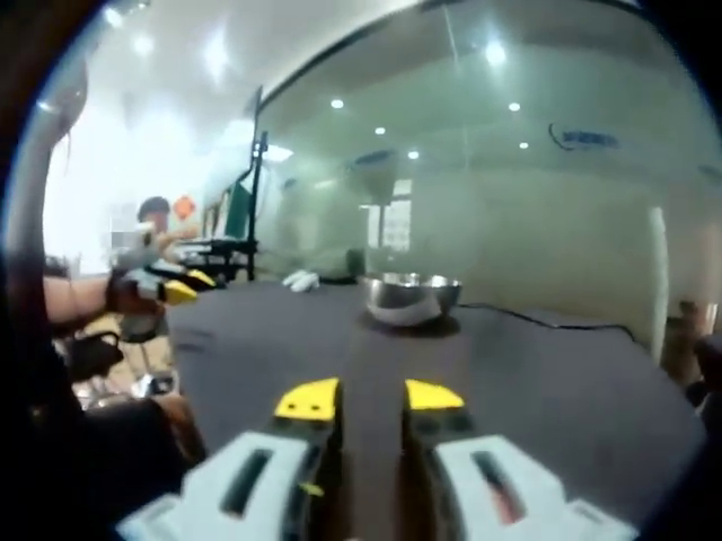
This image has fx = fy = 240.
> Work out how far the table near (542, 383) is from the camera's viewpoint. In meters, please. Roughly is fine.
0.21
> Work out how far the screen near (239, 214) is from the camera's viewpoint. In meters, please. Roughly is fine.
0.94
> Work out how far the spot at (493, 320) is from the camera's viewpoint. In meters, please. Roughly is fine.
0.49
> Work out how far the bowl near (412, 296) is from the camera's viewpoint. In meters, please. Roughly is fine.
0.36
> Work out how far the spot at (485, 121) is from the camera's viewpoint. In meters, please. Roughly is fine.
0.60
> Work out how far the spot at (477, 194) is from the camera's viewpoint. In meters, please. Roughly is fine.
0.66
